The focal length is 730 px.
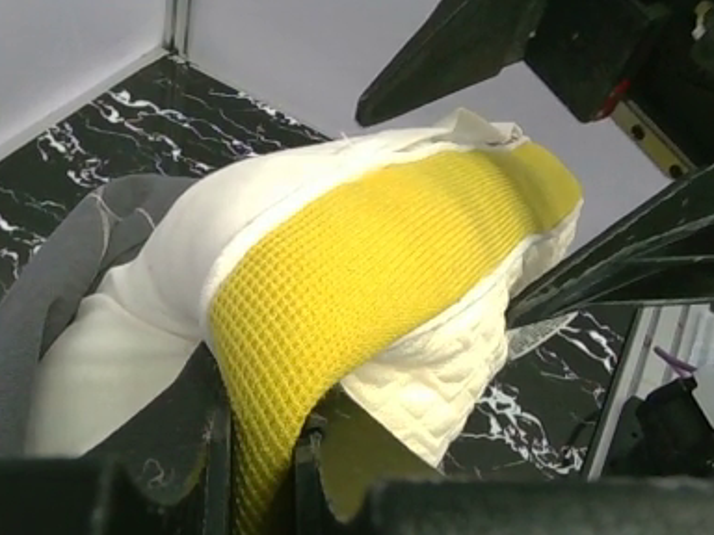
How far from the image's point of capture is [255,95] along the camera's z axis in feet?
3.242

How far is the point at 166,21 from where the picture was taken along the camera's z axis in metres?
1.015

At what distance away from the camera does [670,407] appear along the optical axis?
2.080 feet

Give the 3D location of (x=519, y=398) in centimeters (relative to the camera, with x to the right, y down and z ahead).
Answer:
(16.2, 13.3, 75.8)

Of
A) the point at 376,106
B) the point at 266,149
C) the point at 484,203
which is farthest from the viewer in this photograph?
the point at 266,149

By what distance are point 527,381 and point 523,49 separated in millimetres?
549

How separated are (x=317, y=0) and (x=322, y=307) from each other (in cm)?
88.2

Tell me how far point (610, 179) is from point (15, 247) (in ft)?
2.223

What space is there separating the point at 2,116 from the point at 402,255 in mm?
811

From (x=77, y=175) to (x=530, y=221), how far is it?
0.732 metres

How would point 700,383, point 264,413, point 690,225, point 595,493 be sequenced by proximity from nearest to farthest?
point 595,493 < point 264,413 < point 690,225 < point 700,383

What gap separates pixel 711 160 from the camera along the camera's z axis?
243 millimetres

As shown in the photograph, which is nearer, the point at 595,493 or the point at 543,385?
the point at 595,493

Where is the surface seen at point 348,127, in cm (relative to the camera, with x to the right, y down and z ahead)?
(-1.3, -19.1, 98.7)

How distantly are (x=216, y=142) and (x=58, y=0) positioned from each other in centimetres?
24.7

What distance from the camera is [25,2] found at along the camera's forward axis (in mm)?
746

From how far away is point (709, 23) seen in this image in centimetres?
21.9

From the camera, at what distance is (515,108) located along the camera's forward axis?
0.883m

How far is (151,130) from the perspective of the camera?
2.915 ft

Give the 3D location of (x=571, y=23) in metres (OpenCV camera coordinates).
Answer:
(0.073, -0.084, 0.256)

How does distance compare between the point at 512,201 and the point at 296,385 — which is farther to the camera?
the point at 512,201

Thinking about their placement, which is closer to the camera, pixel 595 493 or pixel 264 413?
pixel 595 493

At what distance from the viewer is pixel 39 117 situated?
2.790 ft
